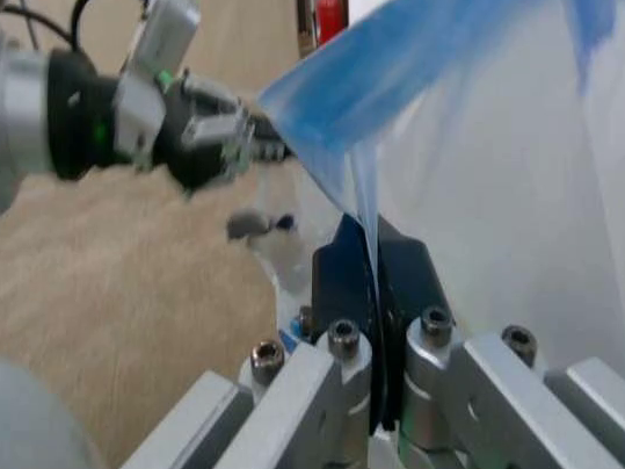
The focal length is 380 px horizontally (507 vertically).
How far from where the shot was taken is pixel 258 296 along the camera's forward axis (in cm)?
82.6

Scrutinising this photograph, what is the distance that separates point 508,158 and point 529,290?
0.162m

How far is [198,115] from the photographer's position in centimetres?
30.0

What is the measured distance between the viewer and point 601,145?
18.40 inches

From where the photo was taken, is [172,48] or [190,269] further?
[190,269]

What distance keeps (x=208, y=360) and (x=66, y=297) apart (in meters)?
0.366

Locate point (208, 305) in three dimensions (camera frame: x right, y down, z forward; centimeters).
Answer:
(-22.1, 11.3, 80.4)

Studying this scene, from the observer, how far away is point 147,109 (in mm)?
273

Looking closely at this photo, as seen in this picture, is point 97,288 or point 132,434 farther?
point 97,288

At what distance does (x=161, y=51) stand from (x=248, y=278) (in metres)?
0.636

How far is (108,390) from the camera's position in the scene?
646 mm

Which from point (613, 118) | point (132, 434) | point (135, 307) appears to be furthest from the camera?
point (135, 307)

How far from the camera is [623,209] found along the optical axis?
0.456 meters

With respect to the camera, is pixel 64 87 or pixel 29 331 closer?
pixel 64 87

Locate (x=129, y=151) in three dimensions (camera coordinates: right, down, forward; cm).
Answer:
(-13.7, -4.6, 28.3)

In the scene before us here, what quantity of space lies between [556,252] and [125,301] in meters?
0.813

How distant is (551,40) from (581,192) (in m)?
0.162

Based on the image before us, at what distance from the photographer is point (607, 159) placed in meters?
0.463

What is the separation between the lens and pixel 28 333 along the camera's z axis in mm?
737

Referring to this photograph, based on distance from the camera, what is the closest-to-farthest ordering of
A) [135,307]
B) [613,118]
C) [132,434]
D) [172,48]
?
[172,48] → [613,118] → [132,434] → [135,307]

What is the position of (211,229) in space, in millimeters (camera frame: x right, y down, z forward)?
(-278, -11, 1045)

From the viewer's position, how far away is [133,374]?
2.198 ft

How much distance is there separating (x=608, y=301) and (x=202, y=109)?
540mm
